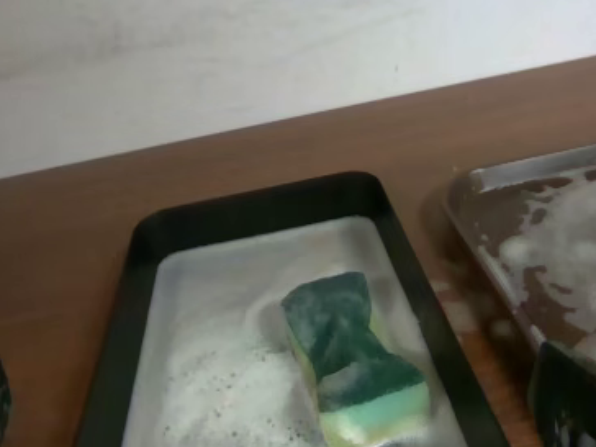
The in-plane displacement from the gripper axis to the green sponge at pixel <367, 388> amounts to 4 centimeters right and 12 centimeters down.
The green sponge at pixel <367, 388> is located 17 centimeters from the end effector's fingertips.
